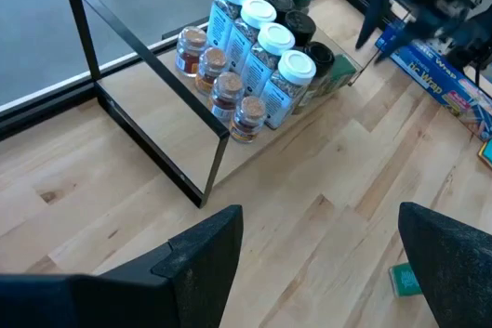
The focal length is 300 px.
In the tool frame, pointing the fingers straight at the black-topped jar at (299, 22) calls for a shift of 0.001 metres right and 0.094 metres up.
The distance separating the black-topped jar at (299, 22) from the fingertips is 0.350 metres.
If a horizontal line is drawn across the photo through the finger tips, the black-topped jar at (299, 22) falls above it.
